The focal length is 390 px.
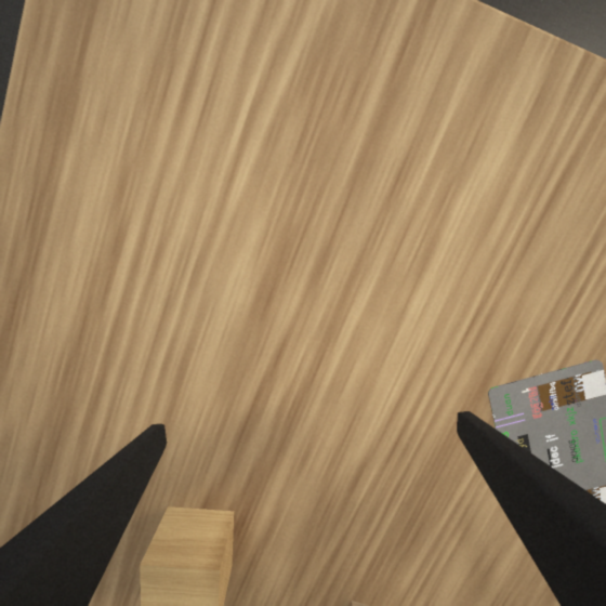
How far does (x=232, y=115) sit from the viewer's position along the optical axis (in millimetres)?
160

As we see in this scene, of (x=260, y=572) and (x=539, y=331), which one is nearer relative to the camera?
(x=539, y=331)

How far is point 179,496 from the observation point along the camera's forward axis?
0.200m

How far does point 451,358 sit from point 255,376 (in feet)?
0.305

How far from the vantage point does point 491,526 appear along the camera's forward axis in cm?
20.3

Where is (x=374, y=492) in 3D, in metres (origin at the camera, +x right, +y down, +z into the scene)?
(0.037, 0.097, 0.199)

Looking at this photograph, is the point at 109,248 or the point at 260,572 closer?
the point at 109,248

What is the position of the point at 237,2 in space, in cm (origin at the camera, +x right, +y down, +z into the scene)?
(-2.6, -11.7, 15.1)

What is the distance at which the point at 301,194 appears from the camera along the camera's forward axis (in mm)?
167

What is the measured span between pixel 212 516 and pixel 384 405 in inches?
4.10

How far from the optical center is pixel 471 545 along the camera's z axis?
20.5cm

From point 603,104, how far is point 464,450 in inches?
6.45

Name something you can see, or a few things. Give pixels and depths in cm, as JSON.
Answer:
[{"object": "block", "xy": [188, 558], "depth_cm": 17.2}, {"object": "card", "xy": [560, 421], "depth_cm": 18.8}]

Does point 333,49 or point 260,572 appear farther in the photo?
point 260,572

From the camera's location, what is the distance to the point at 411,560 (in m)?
0.208

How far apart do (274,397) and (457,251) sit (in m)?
0.108

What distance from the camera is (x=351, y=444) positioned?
193 millimetres

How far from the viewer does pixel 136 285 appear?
176 millimetres
